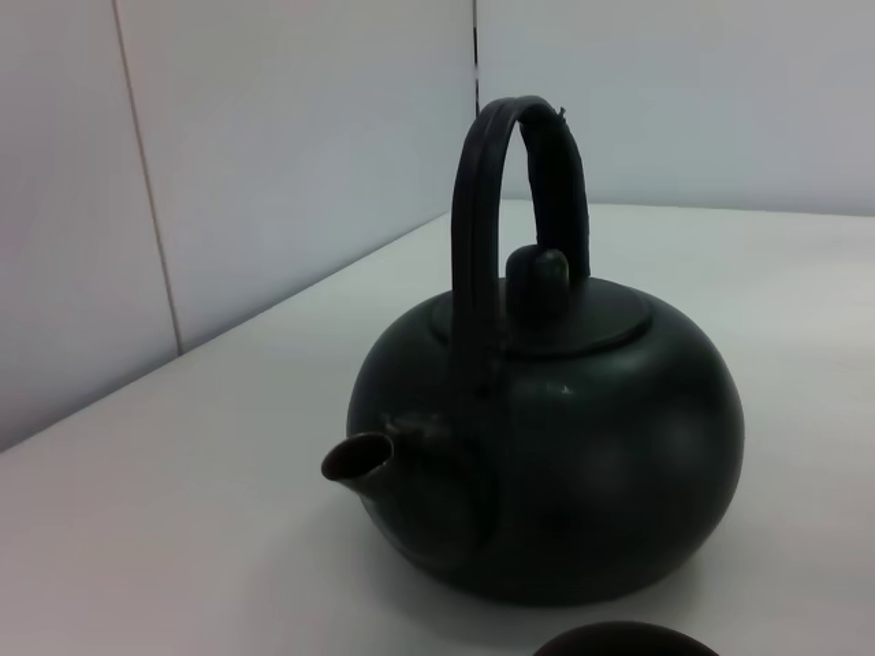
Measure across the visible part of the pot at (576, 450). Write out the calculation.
Real size ≈ 11.7 cm
Opposite edges: (417, 306), (741, 453)
Size in the image = √((741 - 417)² + (453 - 306)²) = 356 px
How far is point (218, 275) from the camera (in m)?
0.532
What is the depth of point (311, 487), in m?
0.352
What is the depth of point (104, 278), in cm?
45.6
